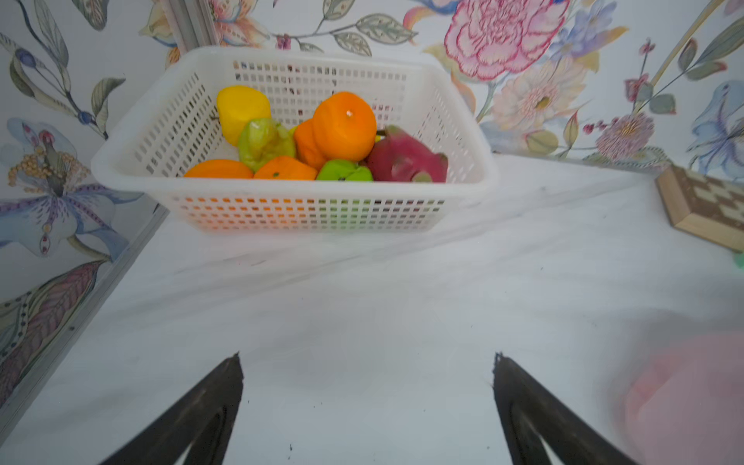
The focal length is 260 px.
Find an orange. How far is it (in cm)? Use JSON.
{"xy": [345, 124], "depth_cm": 28.4}
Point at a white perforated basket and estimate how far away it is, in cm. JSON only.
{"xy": [166, 136], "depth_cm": 27.0}
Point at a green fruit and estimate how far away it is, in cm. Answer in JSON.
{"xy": [339, 170], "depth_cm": 28.0}
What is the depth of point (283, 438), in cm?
19.5
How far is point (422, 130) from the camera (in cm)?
39.0
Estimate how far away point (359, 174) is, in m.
0.276
